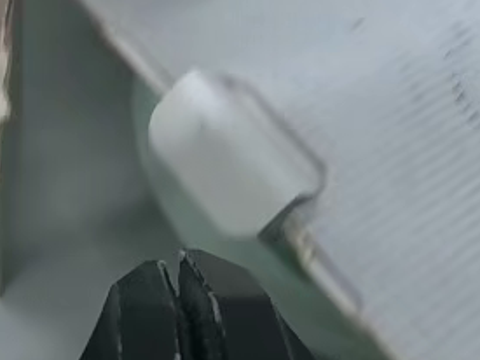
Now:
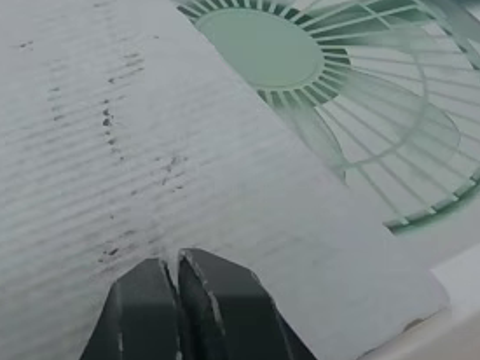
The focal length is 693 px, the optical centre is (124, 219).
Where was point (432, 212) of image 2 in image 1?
out of view
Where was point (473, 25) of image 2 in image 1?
out of view
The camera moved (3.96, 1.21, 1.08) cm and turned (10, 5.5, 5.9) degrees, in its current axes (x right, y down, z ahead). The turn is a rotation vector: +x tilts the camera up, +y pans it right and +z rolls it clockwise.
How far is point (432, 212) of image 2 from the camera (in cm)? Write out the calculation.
In image 1: out of view, so can't triangulate
Depth by eye ≈ 12.1 cm
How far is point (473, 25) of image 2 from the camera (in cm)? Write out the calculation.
In image 1: out of view, so can't triangulate
Depth by eye ≈ 16.4 cm
